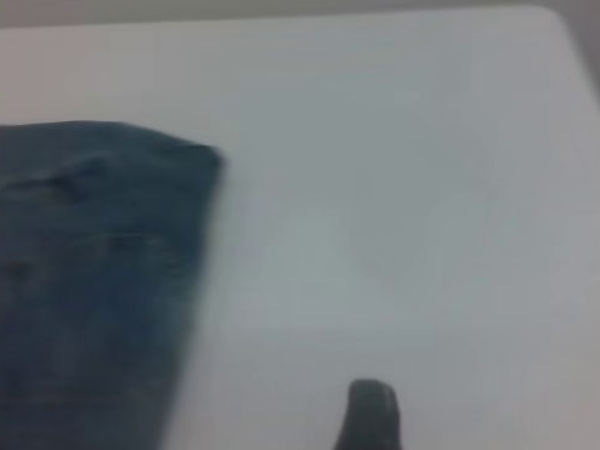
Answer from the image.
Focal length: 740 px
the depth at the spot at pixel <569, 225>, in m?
0.540 meters

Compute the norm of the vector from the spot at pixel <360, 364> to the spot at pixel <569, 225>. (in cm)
19.5 centimeters

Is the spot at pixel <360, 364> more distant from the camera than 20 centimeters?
yes

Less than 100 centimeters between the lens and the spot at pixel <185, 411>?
yes

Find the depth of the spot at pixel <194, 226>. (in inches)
21.0 inches

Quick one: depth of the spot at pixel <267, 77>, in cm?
67.4 centimeters

